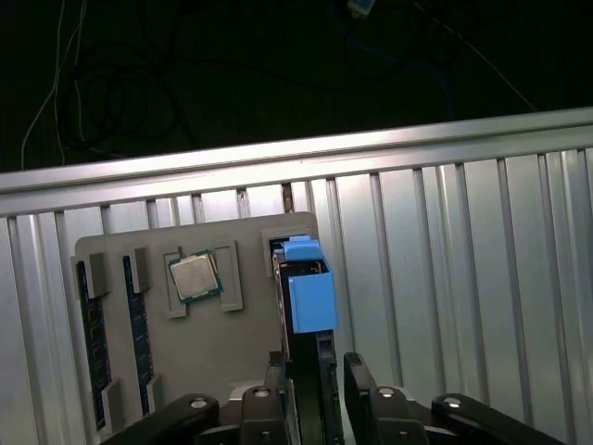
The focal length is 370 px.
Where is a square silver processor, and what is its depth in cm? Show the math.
Position in the image: (195, 273)
Edges: (175, 282), (214, 270)
Size in pixels = √((214 - 175)² + (282 - 270)²) = 41 px
True size ≈ 3.4 cm
Distance from the camera = focal length × true size / size in pixels = 370 × 3.4 / 41 = 30.7 cm
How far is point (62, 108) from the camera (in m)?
1.102
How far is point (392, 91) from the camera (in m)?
1.104
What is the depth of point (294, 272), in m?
0.168
